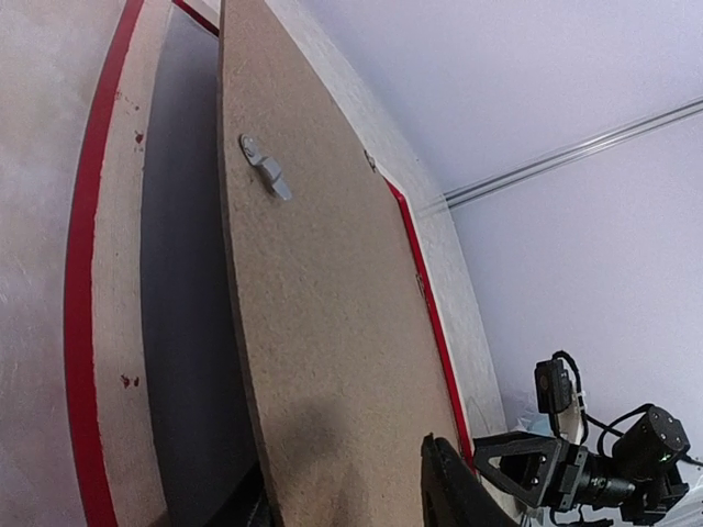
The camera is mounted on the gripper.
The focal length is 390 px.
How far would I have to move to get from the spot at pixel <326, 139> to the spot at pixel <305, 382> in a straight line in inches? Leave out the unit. 5.8
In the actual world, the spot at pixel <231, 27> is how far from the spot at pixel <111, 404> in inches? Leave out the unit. 5.4
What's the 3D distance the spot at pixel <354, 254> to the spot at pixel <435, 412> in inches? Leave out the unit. 5.4
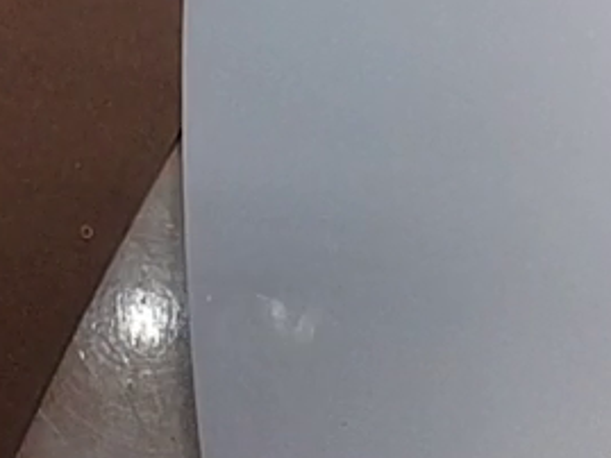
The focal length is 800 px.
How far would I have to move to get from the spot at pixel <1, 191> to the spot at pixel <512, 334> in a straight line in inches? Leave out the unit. 7.2
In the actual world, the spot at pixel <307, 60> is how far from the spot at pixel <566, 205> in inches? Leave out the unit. 4.5
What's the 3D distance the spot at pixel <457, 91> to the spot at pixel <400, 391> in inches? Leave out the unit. 4.7
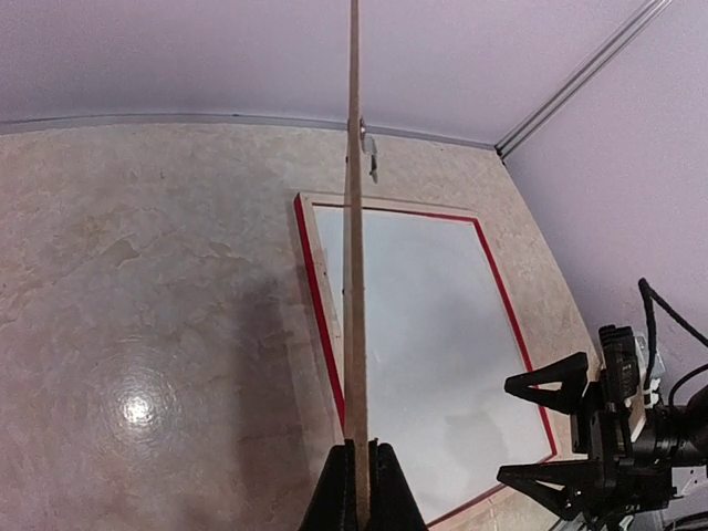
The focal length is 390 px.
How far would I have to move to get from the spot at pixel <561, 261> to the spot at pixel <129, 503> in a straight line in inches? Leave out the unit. 35.4
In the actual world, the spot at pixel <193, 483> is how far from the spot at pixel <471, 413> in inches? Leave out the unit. 13.6
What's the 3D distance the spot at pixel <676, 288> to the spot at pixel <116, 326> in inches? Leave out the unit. 35.7
